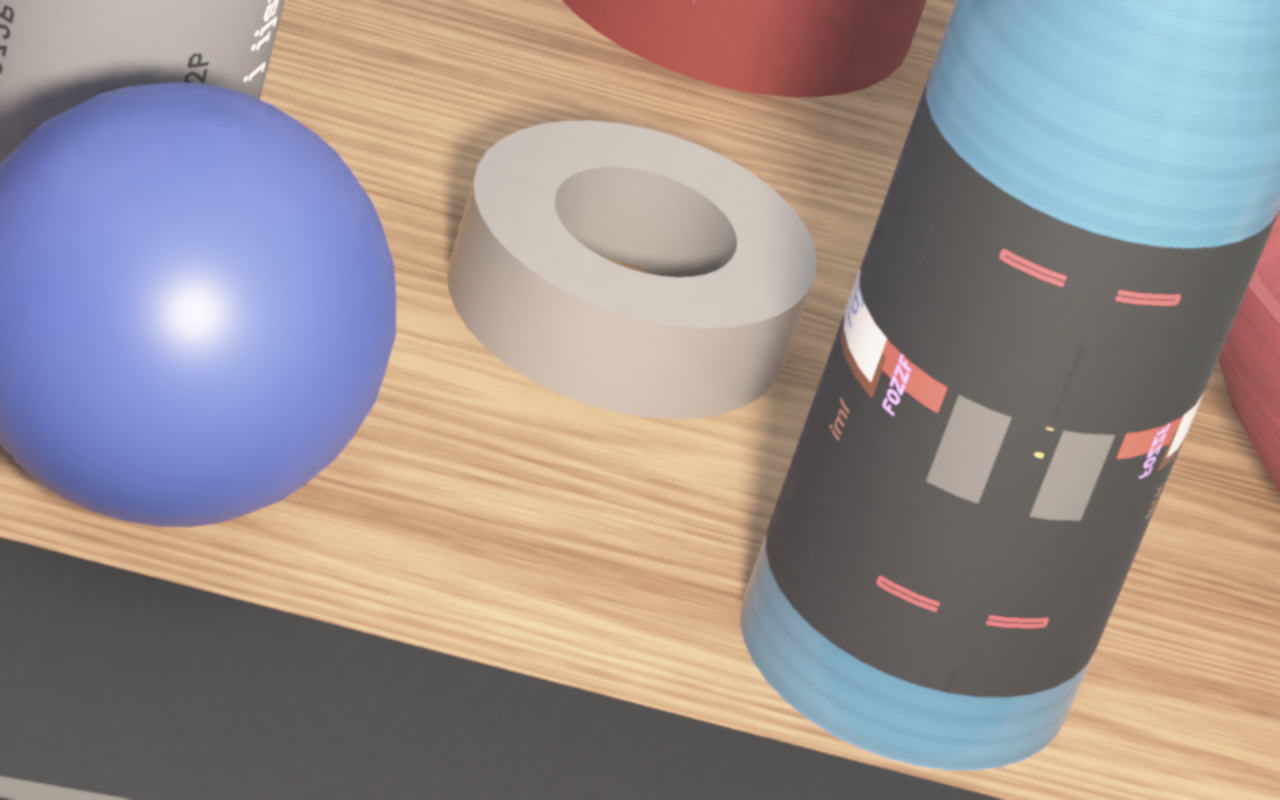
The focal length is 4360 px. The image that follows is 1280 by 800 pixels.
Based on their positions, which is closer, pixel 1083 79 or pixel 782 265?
pixel 1083 79

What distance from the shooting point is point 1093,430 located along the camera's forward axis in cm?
63.2

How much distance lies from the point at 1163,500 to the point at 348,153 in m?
0.154

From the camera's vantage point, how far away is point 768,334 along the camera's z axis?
2.379ft

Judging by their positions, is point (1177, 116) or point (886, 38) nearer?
point (1177, 116)

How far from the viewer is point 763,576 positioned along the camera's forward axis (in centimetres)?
67.6

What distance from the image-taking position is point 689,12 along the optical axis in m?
0.811

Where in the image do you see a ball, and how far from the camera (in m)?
(186, 304), 0.622 m

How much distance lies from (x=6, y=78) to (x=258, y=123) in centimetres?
6.1

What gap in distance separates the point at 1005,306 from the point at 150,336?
0.401 ft

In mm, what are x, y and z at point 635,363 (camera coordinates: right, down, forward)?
(-1, -6, 717)

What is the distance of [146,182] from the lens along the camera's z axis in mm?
626

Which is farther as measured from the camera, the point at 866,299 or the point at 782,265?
the point at 782,265

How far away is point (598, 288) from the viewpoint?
71.6 centimetres

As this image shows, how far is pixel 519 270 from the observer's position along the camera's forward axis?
71.7 centimetres

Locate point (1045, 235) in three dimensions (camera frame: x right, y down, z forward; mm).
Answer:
(57, -23, 614)

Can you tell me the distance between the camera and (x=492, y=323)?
725 millimetres

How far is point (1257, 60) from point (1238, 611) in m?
0.145
